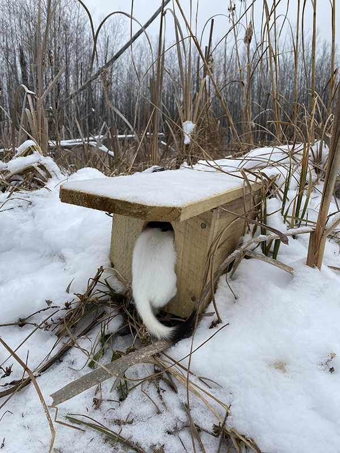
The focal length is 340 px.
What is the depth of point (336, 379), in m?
0.363
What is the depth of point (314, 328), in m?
0.406
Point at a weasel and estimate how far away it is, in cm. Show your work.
Pixel: (157, 280)
Edges: (150, 222), (164, 338)
Apparent size = √((164 − 150)² + (338 − 222)²) = 117 px
Physical size ≈ 16.9 cm
Depth = focal length × physical size / apparent size = 340 × 16.9 / 117 = 49.1 cm
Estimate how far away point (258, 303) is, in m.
0.459
